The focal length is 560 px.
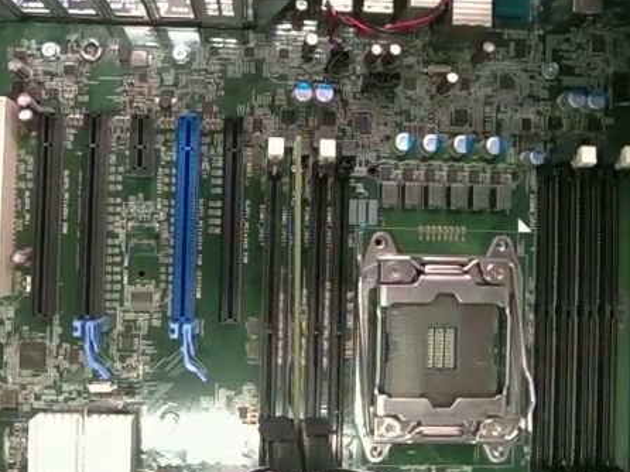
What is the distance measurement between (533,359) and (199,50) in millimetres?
210

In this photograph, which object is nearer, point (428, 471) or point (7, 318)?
point (7, 318)

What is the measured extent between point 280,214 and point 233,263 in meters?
0.031

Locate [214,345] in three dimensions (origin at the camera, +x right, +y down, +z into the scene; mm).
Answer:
(-46, 49, 249)

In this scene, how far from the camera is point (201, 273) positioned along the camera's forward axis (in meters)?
0.249

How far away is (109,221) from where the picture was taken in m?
0.244

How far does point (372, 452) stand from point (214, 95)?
0.583ft

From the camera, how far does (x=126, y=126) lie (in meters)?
0.245

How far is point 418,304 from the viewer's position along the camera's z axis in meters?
0.256

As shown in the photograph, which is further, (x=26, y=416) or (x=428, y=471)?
(x=428, y=471)

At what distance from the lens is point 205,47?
25.0 cm

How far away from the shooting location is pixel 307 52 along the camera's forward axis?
25.2 cm

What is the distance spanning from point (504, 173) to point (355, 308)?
0.094 metres

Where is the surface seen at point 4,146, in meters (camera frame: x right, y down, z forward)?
(-0.133, -0.038, 0.226)

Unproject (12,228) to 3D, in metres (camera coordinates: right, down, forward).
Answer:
(-0.135, -0.003, 0.236)

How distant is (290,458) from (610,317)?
8.11 inches

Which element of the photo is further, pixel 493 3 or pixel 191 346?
pixel 493 3

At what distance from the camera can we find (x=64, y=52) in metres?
0.242

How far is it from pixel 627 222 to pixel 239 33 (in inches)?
7.94

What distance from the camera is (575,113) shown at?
0.885 ft

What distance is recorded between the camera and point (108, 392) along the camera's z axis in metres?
0.243
